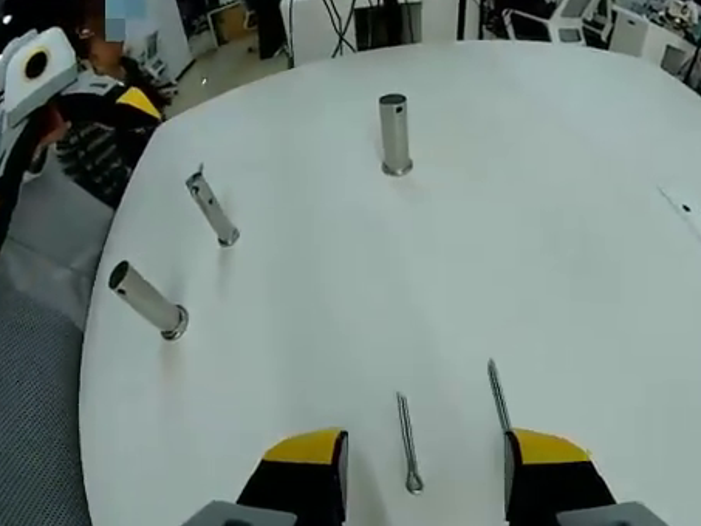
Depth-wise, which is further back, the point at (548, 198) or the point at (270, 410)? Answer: As for the point at (548, 198) and the point at (270, 410), the farther away is the point at (548, 198).
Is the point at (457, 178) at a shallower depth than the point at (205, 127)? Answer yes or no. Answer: yes
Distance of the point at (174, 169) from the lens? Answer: The depth of the point at (174, 169) is 34.8cm.
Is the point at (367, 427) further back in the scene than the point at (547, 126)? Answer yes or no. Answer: no
